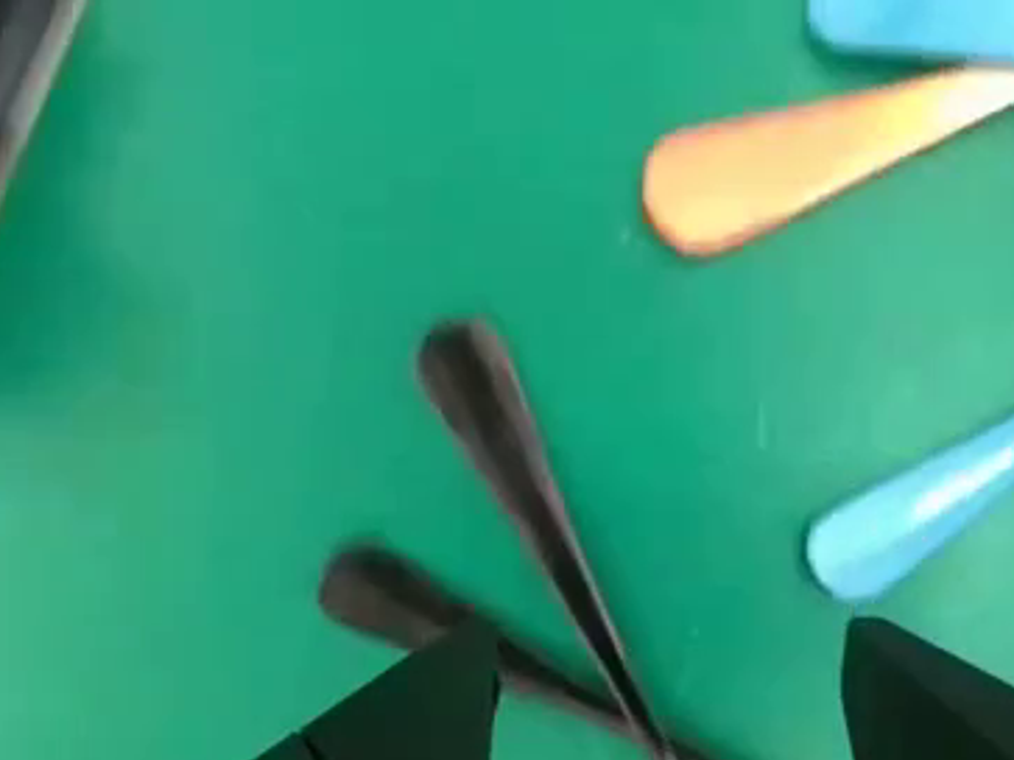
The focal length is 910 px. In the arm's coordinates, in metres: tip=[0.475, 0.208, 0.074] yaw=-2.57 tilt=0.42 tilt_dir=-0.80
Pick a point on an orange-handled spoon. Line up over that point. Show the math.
Orange-handled spoon: pixel (845, 155)
Where the gripper would land: (661, 620)
Error right in the image: about 0.034 m
Error up in the image: about 0.088 m
Image right, in the arm's axes = (cos(yaw), sin(yaw)) = (cos(-2.57), sin(-2.57)) = (-0.841, -0.541)
Image up, in the arm's axes = (-sin(yaw), cos(yaw)) = (0.541, -0.841)
Move = error right * image right + error up * image up = 0.034 * (-0.841, -0.541) + 0.088 * (0.541, -0.841) = (0.019, -0.092) m
New position = tip + move = (0.475, 0.208) + (0.019, -0.092) = (0.494, 0.116) m
Length of the move = sqrt(0.019^2 + (-0.092)^2) = 0.094 m
Lined up to begin with (within 0.02 m)? 0.094 >= 0.02, so no
